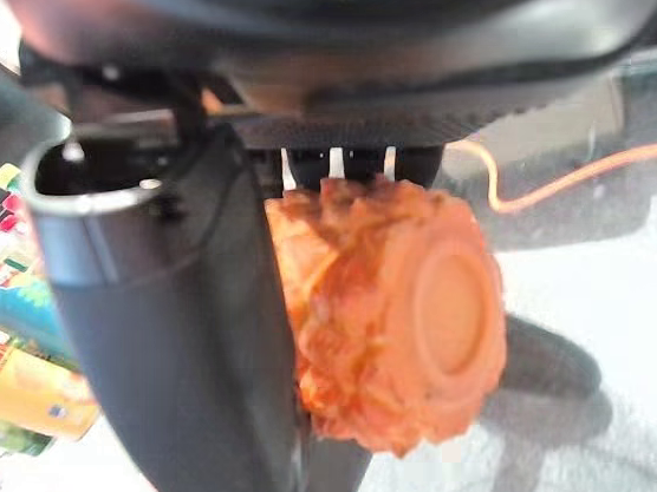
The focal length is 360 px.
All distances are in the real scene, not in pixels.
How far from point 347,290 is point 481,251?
0.044 metres

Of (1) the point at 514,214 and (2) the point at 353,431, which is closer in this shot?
(2) the point at 353,431

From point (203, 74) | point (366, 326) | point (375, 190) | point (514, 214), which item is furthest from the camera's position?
point (514, 214)

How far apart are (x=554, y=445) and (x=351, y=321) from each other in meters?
0.098

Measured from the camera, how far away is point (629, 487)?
0.336 feet

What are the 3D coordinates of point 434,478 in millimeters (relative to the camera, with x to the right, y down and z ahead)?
(42, 93, 142)

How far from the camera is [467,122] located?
0.234 ft

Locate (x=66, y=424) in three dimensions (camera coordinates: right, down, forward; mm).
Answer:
(-255, 174, 345)

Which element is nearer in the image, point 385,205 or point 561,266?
point 385,205

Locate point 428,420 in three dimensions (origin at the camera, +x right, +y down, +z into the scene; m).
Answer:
(0.024, 0.042, 0.085)

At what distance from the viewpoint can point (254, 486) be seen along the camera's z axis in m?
0.068

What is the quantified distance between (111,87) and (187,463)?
60mm

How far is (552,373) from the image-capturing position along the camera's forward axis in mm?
135

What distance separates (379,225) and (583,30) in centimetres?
5.4

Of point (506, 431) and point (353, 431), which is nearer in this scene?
point (353, 431)

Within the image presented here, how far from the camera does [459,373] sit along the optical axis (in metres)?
0.089

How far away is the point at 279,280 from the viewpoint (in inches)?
2.55

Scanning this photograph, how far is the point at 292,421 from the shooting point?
72 mm

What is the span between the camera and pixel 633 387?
116 mm

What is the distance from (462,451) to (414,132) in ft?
0.418

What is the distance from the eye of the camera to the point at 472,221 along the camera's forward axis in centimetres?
10.2

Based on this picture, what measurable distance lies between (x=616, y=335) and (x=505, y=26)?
0.133 meters

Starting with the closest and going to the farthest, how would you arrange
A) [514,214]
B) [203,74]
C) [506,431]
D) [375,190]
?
[203,74]
[375,190]
[506,431]
[514,214]
